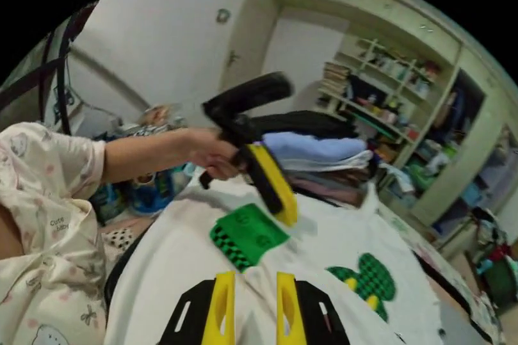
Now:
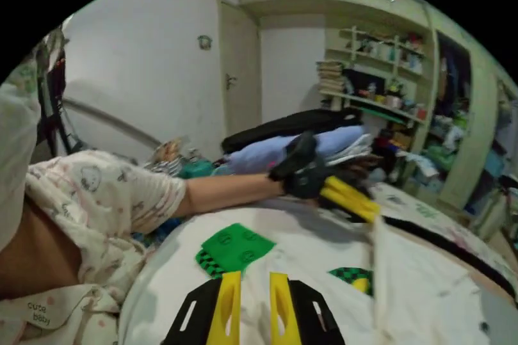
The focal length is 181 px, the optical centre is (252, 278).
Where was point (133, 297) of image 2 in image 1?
[134, 276]
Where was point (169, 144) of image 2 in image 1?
[160, 109]
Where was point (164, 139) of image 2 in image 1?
[154, 103]
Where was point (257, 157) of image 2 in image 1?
[273, 147]
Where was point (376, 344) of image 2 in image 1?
[365, 336]
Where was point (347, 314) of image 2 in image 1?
[345, 309]
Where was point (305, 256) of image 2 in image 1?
[311, 254]
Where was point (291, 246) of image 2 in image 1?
[298, 241]
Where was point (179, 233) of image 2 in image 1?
[183, 209]
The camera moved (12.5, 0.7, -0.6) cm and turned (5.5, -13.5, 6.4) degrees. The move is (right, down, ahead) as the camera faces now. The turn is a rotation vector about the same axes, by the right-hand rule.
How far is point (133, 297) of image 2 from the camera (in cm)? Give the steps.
Same point in image 1: (134, 276)
Lens distortion: too large to triangulate
Depth ≈ 36.8 cm
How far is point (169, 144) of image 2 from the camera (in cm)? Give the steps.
Same point in image 1: (160, 109)
Lens distortion: too large to triangulate
Depth ≈ 143.2 cm
